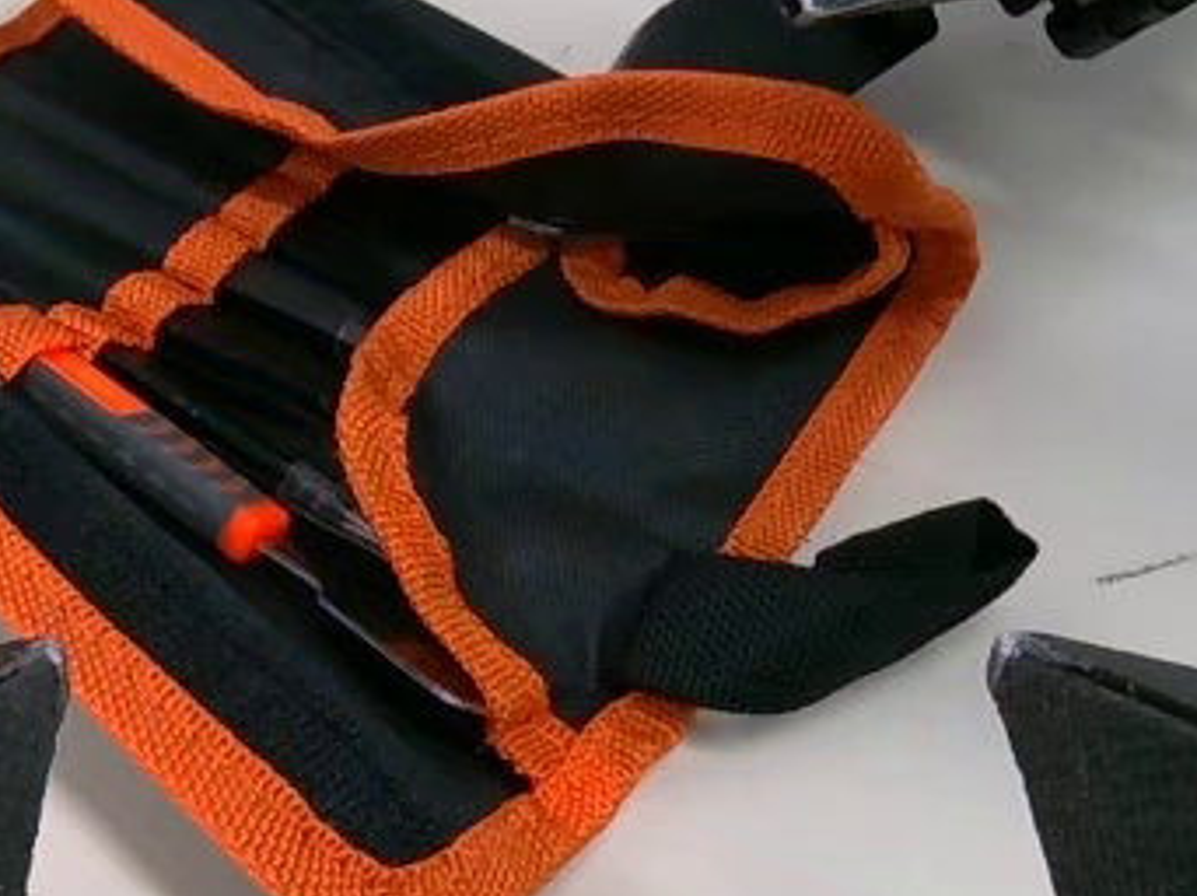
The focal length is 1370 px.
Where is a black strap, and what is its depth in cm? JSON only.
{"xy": [820, 603], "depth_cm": 17.0}
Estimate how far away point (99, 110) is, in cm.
22.0
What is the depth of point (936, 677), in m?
0.166
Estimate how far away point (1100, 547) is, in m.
0.175
